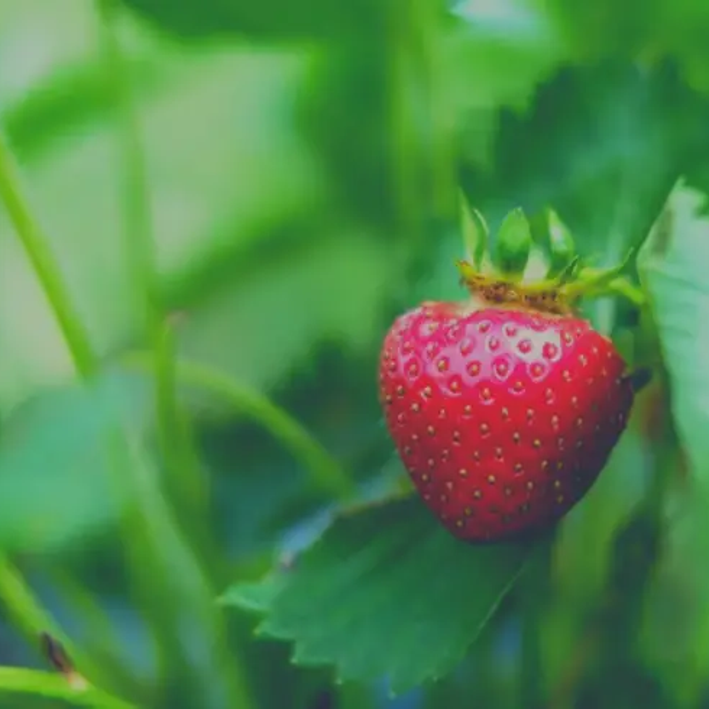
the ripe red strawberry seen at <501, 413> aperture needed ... 3.0 centimetres.
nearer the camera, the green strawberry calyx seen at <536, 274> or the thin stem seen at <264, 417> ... The green strawberry calyx.
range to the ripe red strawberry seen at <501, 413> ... 25.1 centimetres.
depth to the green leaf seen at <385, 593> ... 26.7 centimetres.
